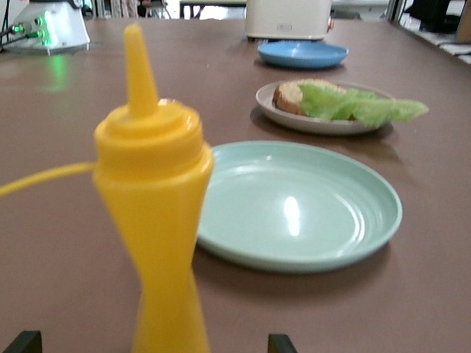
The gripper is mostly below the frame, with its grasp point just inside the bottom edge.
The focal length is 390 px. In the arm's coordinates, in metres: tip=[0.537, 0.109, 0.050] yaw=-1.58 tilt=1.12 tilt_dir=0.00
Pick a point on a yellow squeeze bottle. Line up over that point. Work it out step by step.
Yellow squeeze bottle: at (155, 162)
Going straight down, the gripper lands at: (158, 341)
Error right in the image ≈ 0.004 m
Error up in the image ≈ 0.005 m
Image right, in the arm's axes = (cos(yaw), sin(yaw)) = (cos(-1.58), sin(-1.58)) = (-0.009, -1.000)
Image up, in the arm's axes = (-sin(yaw), cos(yaw)) = (1.000, -0.009)
Move = error right · image right + error up · image up = 0.004 · (-0.009, -1.000) + 0.005 · (1.000, -0.009) = (0.005, -0.004) m
New position = tip + move = (0.537, 0.109) + (0.005, -0.004) = (0.542, 0.105) m
Length of the move = √(0.005² + (-0.004)²) = 0.006 m
Already lined up (within 0.02 m)? 0.006 < 0.02, so yes
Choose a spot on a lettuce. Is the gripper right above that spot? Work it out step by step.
Lettuce: at (326, 104)
Going straight down, the gripper lands at: (158, 341)
Error right in the image ≈ 0.203 m
Error up in the image ≈ 0.387 m
Image right, in the arm's axes = (cos(yaw), sin(yaw)) = (cos(-1.58), sin(-1.58)) = (-0.009, -1.000)
Image up, in the arm's axes = (-sin(yaw), cos(yaw)) = (1.000, -0.009)
Move = error right · image right + error up · image up = 0.203 · (-0.009, -1.000) + 0.387 · (1.000, -0.009) = (0.385, -0.206) m
New position = tip + move = (0.537, 0.109) + (0.385, -0.206) = (0.922, -0.097) m
Length of the move = √(0.385² + (-0.206)²) = 0.437 m
Lined up (within 0.02 m)? 0.437 ≥ 0.02, so no
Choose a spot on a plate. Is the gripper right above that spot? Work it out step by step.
Plate: at (291, 206)
Going straight down, the gripper lands at: (158, 341)
Error right in the image ≈ 0.109 m
Error up in the image ≈ 0.184 m
Image right, in the arm's axes = (cos(yaw), sin(yaw)) = (cos(-1.58), sin(-1.58)) = (-0.009, -1.000)
Image up, in the arm's axes = (-sin(yaw), cos(yaw)) = (1.000, -0.009)
Move = error right · image right + error up · image up = 0.109 · (-0.009, -1.000) + 0.184 · (1.000, -0.009) = (0.183, -0.111) m
New position = tip + move = (0.537, 0.109) + (0.183, -0.111) = (0.720, -0.002) m
Length of the move = √(0.183² + (-0.111)²) = 0.214 m
Lined up (within 0.02 m)? 0.214 ≥ 0.02, so no
